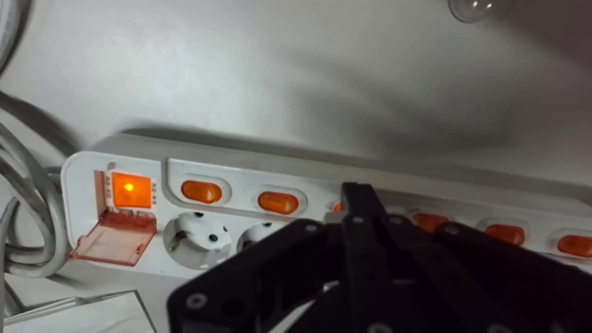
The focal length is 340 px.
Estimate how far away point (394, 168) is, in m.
0.213
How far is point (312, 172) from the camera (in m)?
0.191
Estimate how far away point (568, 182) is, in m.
0.213
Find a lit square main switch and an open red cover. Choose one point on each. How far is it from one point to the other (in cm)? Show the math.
Lit square main switch: at (132, 191), depth ≈ 18.7 cm
Open red cover: at (118, 238), depth ≈ 18.2 cm
Gap across the image ≈ 2.6 cm
Depth gap = 18.7 − 18.2 = 0.5 cm
Straight-line distance = √(gap across the image² + depth gap²) = √(2.6² + 0.5²) = 2.6 cm
